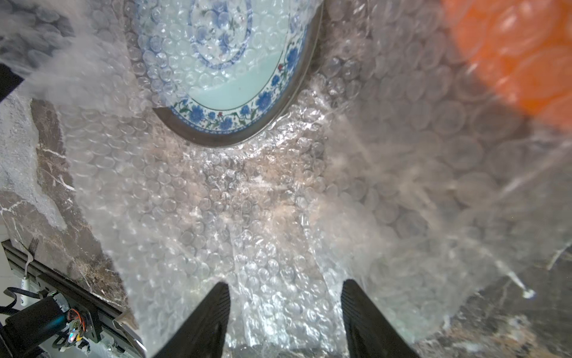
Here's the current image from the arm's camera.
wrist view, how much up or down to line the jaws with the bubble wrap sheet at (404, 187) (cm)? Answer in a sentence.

The TCP, moving up or down in the tool frame to center on the bubble wrap sheet at (404, 187), needs to go 3.1 cm up.

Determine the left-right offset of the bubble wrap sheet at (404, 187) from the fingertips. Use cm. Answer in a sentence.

The arm's lateral step to align the jaws with the bubble wrap sheet at (404, 187) is 6.9 cm to the right.

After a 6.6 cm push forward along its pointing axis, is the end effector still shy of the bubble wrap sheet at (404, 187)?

nope

